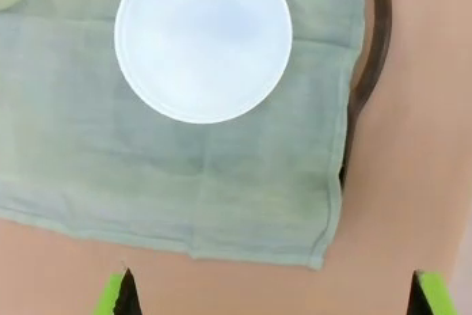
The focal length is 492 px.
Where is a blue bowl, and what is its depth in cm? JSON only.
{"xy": [204, 34], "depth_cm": 30.6}
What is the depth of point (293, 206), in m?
0.363
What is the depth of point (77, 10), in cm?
34.9
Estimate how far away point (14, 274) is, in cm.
39.8
